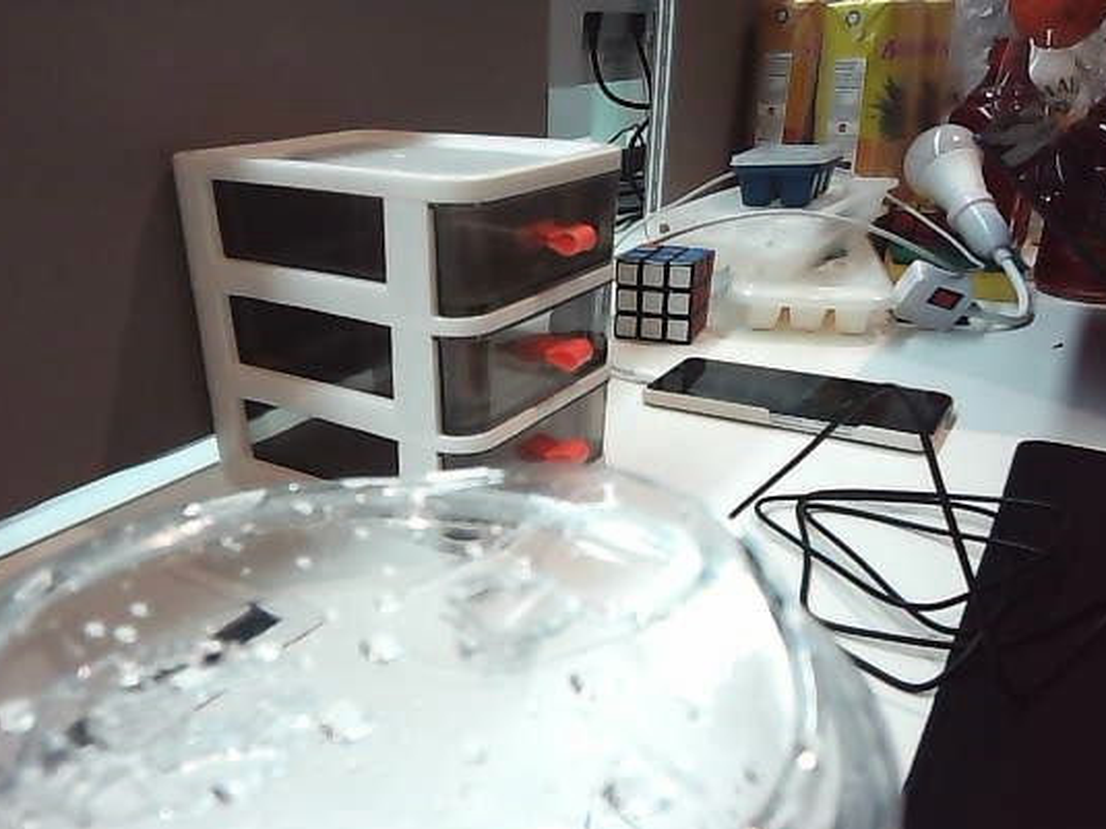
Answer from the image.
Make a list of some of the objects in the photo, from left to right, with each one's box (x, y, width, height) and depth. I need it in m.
1. white plastic drawer unit: [174, 130, 444, 350], 0.357 m
2. rubik's cube: [614, 246, 101, 97], 0.666 m
3. black smartphone: [643, 358, 310, 93], 0.519 m
4. black cable: [730, 385, 335, 308], 0.428 m
5. yellow juice carton: [815, 0, 140, 178], 0.800 m
6. white light bulb: [903, 124, 108, 134], 0.788 m
7. dark red bottle: [947, 37, 97, 207], 0.856 m

